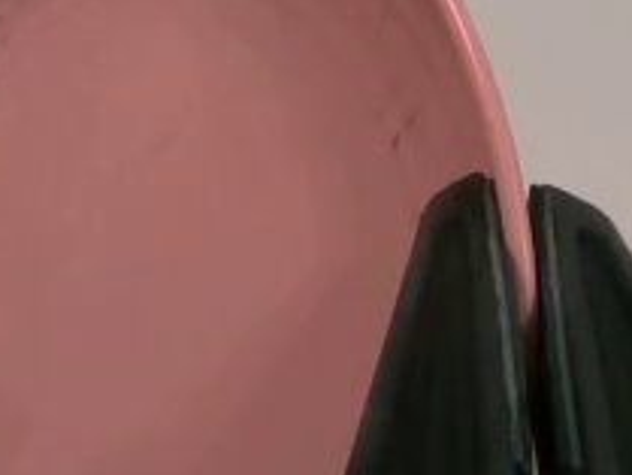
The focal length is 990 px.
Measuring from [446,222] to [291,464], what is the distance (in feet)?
0.194

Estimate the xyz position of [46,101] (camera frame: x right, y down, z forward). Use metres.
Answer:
(-0.048, -0.025, 0.188)

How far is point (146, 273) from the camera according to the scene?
0.579ft

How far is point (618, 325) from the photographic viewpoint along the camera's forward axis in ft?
0.318

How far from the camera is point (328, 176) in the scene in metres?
0.154

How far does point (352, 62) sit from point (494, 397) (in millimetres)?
74

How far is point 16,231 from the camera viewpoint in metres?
0.193

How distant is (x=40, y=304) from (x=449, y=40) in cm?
10.0

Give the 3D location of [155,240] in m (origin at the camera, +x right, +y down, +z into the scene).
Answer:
(-0.027, 0.000, 0.176)

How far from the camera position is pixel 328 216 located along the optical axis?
154 millimetres

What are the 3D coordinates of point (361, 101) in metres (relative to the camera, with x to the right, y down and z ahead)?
(0.007, -0.020, 0.149)

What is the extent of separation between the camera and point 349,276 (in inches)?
5.92

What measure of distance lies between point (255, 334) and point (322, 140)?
0.108 feet

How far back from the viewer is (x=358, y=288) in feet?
0.488

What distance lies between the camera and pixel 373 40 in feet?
0.481

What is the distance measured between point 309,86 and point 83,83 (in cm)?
4.9

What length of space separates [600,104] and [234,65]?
0.293 metres

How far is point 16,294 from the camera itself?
0.193 m
